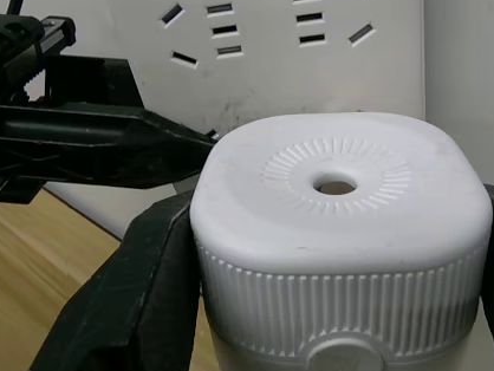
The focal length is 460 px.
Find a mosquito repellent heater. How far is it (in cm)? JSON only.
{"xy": [343, 248], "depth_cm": 7.0}
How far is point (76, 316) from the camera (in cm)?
6.1
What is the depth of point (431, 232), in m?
0.073
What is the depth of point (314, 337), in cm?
7.4
